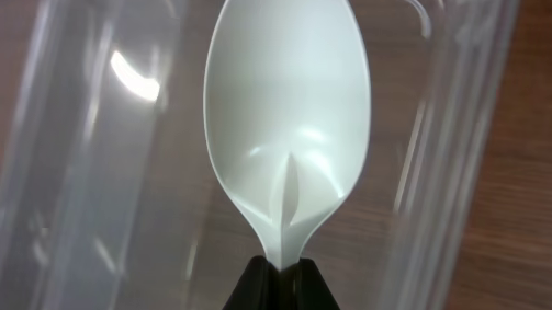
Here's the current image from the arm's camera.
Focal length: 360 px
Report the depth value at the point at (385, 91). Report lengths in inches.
The point at (385, 91) sits about 8 in away.

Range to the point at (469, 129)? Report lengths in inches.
Around 7 in.

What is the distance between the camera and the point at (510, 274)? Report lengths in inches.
7 in from the camera.

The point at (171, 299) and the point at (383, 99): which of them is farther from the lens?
The point at (171, 299) is the farther one.

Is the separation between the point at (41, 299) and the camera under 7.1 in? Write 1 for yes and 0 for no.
0

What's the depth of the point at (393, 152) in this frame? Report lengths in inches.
It's about 8 in away.

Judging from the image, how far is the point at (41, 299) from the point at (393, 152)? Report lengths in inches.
It comes to 11 in.

